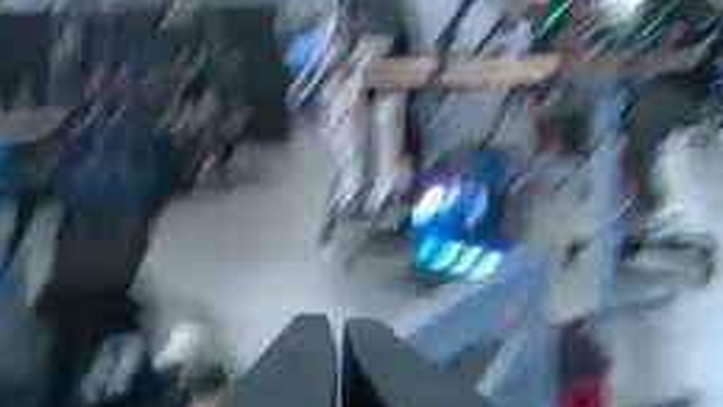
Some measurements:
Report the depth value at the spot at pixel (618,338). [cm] 323 centimeters
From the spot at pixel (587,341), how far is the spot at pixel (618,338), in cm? 128 centimeters
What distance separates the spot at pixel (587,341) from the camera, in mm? 2015 millimeters
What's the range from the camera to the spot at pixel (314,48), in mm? 4827 millimeters
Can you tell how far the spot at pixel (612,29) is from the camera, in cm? 353 centimeters
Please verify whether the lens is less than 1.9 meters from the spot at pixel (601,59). No
